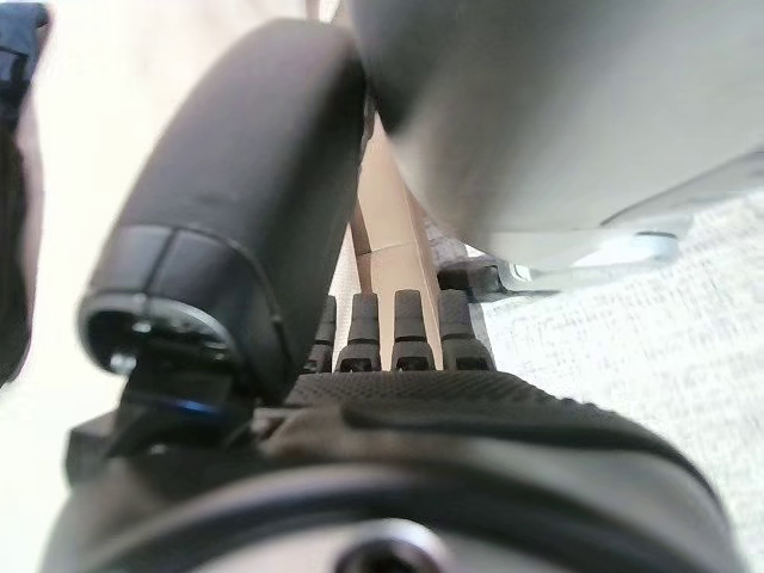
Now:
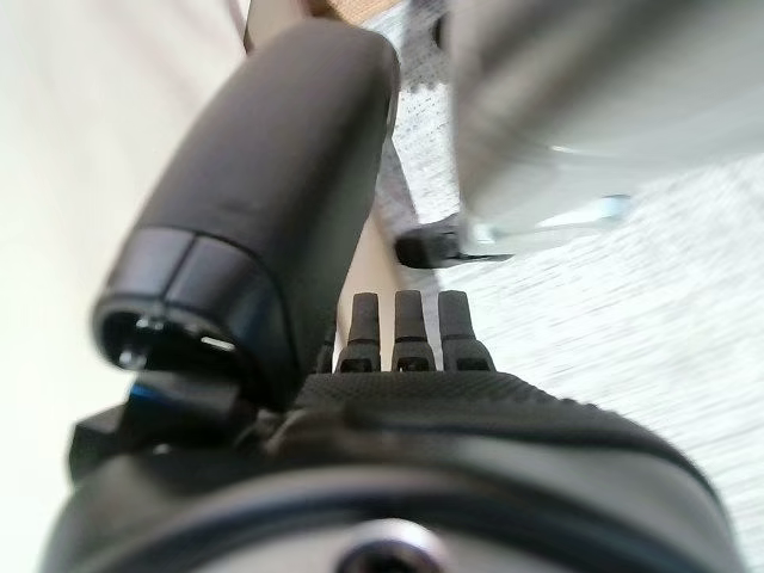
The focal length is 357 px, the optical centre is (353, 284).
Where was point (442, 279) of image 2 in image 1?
[482, 306]
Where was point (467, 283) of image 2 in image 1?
[509, 312]
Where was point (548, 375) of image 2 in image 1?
hidden
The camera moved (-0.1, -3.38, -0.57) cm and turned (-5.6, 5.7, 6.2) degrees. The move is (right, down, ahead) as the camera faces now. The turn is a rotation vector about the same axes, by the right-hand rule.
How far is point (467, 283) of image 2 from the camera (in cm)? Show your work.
Match in image 1: (509, 312)
Lens distortion: small
Corrected for the turn = (509, 312) rotated by (5.6, -5.7, -6.2) degrees = (468, 262)
Shift in y = 262 - 283 = -21 px
Pixels from centre = 262 - 284 = -22 px
Depth = (focal length * move down - pixels from centre * move ahead) / shift = (357 * (-3.38) - (-22) * (-0.57)) / (-21) = (-1206.66 - 12.54) / (-21) = -1219.2 / (-21) = 58.1 cm
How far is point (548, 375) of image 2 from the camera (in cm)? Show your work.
Match in image 1: hidden, so can't triangulate
Estimated depth ~ 56.9 cm
